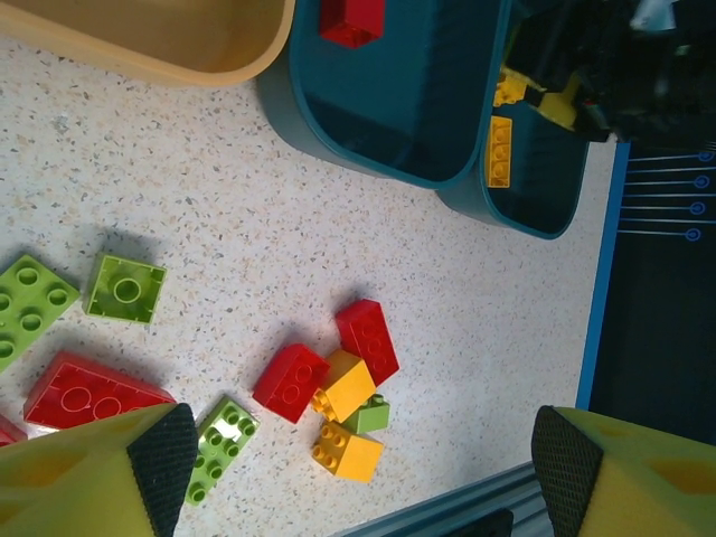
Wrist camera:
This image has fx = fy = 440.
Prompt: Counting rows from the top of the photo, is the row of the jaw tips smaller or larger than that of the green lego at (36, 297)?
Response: The row number is larger for the jaw tips.

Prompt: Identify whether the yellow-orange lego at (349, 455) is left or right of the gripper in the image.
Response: Left.

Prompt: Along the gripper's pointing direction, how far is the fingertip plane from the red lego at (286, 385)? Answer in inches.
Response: Estimated 6.2 in.

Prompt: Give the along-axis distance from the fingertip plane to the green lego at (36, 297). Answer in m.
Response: 0.112 m more.

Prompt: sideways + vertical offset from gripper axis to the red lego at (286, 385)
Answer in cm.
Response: To line the gripper up with the red lego at (286, 385) in its own frame, it should move 5.2 cm to the left and 13.1 cm down.

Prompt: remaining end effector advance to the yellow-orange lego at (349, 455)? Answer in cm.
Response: Around 15.7 cm forward.

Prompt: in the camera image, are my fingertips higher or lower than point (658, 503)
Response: The fingertips are higher in the camera image.

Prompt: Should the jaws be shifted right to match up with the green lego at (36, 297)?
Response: No.

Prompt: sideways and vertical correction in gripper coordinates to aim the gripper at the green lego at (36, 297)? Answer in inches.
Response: It's 6.4 in to the left and 1.4 in down.

